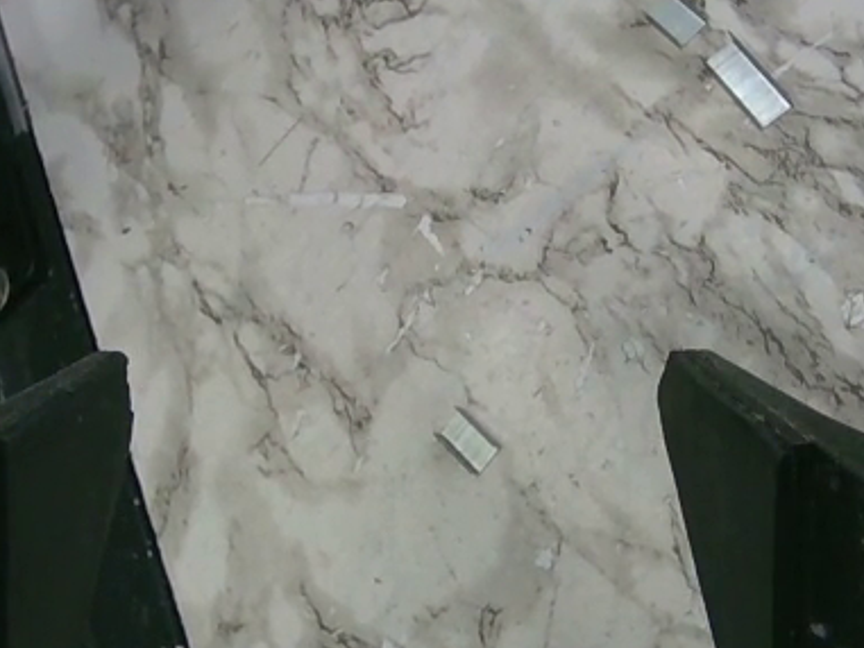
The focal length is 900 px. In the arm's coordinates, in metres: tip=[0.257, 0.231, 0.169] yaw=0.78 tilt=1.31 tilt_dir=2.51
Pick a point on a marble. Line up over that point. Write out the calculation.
Marble: pixel (391, 171)
Spot straight below the gripper: (672, 477)
Offset right in the image: about -0.103 m
Offset up in the image: about 0.133 m
Image right, in the arm's axes = (cos(yaw), sin(yaw)) = (cos(0.78), sin(0.78)) = (0.711, 0.703)
Image up, in the arm's axes = (-sin(yaw), cos(yaw)) = (-0.703, 0.711)
Move = offset right * image right + offset up * image up = -0.103 * (0.711, 0.703) + 0.133 * (-0.703, 0.711) = (-0.167, 0.022) m
New position = tip + move = (0.257, 0.231) + (-0.167, 0.022) = (0.090, 0.253) m
Length of the move = sqrt((-0.167)^2 + 0.022^2) = 0.168 m
Lined up already (within 0.02 m)? 0.168 >= 0.02, so no
